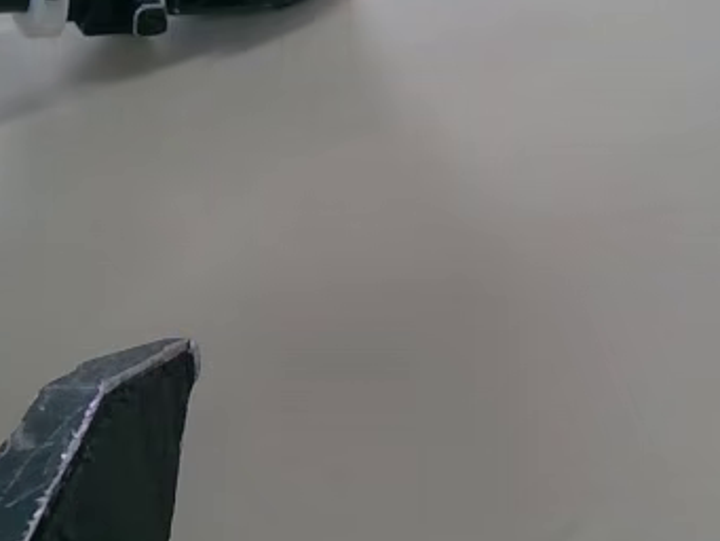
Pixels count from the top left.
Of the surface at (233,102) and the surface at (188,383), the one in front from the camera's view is the surface at (188,383).
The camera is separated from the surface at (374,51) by 0.316 m.
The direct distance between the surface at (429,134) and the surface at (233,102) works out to 0.073 m.
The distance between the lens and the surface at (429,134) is 0.283 m.
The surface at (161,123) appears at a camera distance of 0.295 m.
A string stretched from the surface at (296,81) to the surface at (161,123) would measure 0.051 m.
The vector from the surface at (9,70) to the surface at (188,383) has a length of 0.260 m.
